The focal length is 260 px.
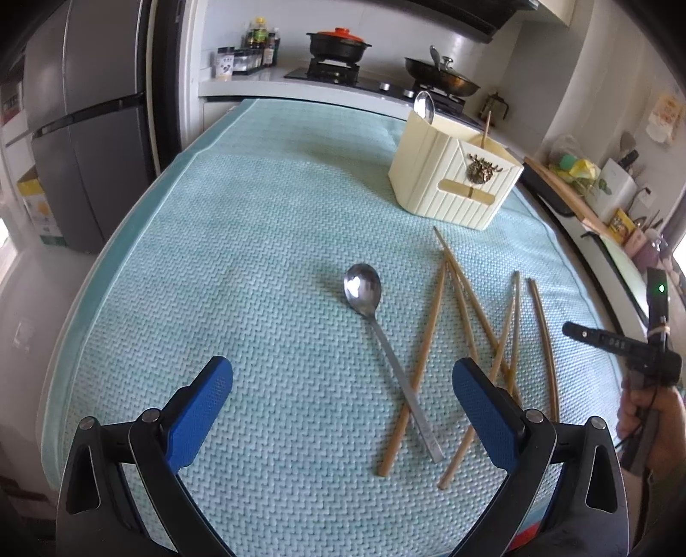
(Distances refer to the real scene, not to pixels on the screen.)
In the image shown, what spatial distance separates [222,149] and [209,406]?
0.43 metres

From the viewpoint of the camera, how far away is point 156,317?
18.4cm

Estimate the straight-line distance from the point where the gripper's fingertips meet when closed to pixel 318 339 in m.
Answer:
0.08

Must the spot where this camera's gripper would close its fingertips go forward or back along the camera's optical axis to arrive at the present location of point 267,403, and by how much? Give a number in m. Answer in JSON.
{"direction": "forward", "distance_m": 0.037}

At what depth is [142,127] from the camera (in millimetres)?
555

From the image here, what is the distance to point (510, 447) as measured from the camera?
56 mm

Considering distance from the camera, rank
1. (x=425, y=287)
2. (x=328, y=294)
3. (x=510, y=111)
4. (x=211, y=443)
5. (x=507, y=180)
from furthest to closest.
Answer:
(x=510, y=111), (x=507, y=180), (x=425, y=287), (x=328, y=294), (x=211, y=443)

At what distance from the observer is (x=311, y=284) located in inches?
9.57

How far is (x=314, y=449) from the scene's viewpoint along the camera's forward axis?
0.505 feet

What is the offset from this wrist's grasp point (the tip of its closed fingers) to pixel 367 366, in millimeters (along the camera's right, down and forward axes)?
(21, 31, 73)

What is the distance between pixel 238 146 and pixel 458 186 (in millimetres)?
360

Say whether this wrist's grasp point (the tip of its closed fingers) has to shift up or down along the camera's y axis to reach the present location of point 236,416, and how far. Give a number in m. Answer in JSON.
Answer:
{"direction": "down", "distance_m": 0.057}

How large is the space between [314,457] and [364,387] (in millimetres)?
66

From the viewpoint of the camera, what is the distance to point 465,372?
0.10 metres

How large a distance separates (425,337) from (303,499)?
0.549 ft

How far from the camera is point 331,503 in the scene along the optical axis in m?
0.13

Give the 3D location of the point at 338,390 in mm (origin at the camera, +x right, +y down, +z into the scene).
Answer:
(-1, 79, 185)

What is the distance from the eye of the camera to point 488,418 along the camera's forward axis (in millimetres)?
73

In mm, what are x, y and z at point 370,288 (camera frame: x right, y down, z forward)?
(26, 4, 230)

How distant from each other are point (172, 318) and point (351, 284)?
158mm

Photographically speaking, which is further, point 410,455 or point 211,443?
point 410,455

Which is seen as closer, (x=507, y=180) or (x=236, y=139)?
(x=507, y=180)

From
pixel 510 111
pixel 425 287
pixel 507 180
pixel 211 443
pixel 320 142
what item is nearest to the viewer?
pixel 211 443

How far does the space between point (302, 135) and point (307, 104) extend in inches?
10.42

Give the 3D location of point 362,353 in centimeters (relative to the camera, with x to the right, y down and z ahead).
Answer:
(1.8, 5.6, 20.9)

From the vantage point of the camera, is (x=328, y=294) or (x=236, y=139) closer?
(x=328, y=294)

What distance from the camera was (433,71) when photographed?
68.2cm
